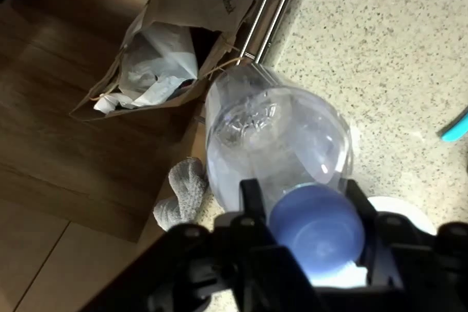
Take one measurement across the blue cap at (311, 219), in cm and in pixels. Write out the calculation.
Real size ≈ 3.3 cm
Opposite edges: (289, 192), (348, 262)
Apparent size = sqrt((348 - 289)^2 + (262 - 192)^2) = 92 px
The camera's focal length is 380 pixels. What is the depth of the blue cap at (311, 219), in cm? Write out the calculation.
Distance from the camera = focal length * real size / apparent size = 380 * 3.3 / 92 = 13.6 cm
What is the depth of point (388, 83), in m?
0.484
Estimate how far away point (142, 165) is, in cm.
127.6
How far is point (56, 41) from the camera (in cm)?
114.9
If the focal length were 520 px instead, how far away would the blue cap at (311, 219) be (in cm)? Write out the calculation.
Distance from the camera = focal length * real size / apparent size = 520 * 3.3 / 92 = 18.7 cm
